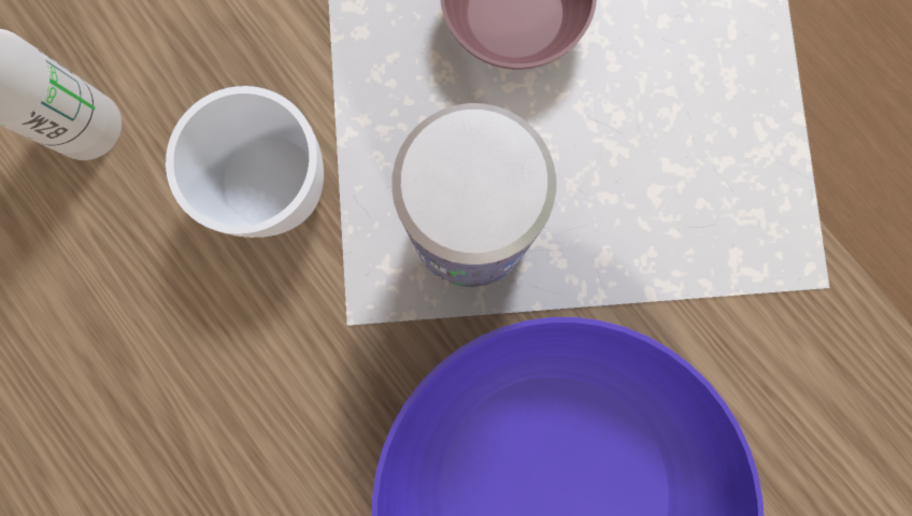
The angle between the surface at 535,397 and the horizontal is 0 degrees.
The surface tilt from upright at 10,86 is 19 degrees.
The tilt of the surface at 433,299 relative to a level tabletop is 0 degrees.
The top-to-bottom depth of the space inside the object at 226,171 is 50 millimeters.
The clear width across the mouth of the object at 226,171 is 69 millimeters.
